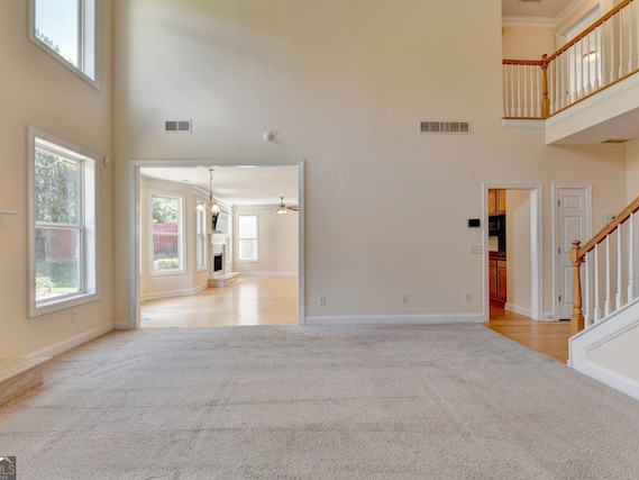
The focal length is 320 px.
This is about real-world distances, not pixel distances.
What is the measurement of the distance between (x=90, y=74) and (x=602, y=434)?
597cm

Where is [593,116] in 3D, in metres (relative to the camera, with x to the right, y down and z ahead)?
(3.29, -1.49, 4.00)

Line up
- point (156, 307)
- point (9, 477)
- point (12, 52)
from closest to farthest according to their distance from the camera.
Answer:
point (9, 477) → point (12, 52) → point (156, 307)

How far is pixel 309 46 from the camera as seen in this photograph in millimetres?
4494

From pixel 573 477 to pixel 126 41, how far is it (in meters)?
6.20

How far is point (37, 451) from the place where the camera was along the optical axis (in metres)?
1.73

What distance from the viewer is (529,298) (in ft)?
16.6

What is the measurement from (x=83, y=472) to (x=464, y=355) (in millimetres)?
3224

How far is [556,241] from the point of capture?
4832mm

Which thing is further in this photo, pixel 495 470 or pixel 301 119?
pixel 301 119

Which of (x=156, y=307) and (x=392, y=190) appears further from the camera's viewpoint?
(x=156, y=307)

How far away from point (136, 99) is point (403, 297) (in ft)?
15.3

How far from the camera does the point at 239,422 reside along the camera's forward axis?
81.5 inches

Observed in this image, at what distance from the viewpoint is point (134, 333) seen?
13.4 ft

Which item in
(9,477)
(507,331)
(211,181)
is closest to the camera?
(9,477)

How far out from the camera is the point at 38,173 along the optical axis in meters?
3.18

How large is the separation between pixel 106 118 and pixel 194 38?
1.65 meters

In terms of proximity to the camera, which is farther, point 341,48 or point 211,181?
point 211,181

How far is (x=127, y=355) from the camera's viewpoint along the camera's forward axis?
325cm

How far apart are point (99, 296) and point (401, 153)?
450 cm

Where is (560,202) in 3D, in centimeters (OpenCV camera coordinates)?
(351, -54, 483)

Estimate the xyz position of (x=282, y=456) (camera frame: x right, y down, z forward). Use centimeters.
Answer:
(-21, 119, 174)

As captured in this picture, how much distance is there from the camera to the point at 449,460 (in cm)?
175
